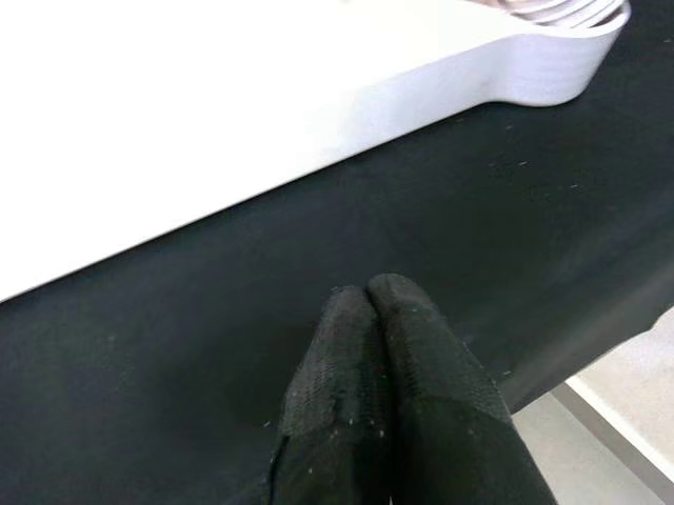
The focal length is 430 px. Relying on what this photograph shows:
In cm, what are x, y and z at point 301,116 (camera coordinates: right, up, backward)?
(-1.3, 4.6, -14.5)

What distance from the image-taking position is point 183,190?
146 millimetres

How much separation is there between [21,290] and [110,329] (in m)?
0.031

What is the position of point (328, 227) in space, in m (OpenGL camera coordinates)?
(-0.004, 0.008, -0.143)

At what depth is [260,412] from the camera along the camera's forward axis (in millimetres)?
107

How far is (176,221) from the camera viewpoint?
140 mm

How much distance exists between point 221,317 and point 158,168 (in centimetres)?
5.4

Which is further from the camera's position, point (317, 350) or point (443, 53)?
point (443, 53)

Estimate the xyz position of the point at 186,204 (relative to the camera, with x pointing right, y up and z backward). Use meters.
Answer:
(-0.052, 0.016, -0.144)

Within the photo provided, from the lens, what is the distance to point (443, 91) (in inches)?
6.60

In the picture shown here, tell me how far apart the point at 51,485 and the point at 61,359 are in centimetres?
3.4

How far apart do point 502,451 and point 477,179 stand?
4.66 inches

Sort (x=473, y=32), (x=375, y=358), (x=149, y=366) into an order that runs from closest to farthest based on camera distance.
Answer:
(x=375, y=358) → (x=149, y=366) → (x=473, y=32)

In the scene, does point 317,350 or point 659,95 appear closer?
point 317,350

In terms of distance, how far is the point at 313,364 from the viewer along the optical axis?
0.066 metres

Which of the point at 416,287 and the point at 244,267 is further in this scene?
the point at 244,267

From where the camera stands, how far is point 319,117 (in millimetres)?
146

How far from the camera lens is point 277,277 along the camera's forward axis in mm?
135

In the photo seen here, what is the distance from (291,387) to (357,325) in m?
0.015

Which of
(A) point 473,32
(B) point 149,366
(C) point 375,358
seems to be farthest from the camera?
(A) point 473,32

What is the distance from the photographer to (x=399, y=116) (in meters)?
0.155

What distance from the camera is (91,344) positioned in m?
0.127
